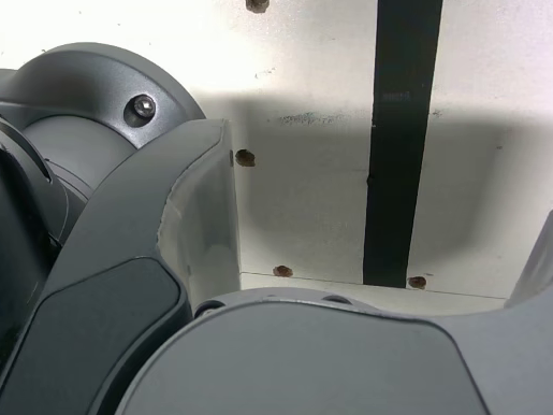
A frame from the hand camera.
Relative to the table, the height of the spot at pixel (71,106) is 2 cm.
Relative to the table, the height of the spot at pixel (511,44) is 0 cm.
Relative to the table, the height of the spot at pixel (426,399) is 12 cm.
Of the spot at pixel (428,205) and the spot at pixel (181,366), the spot at pixel (181,366) is higher.
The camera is 15 cm above the table.
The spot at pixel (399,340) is 12 cm above the table.
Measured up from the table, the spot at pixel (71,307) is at 12 cm.
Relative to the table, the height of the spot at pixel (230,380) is 13 cm.
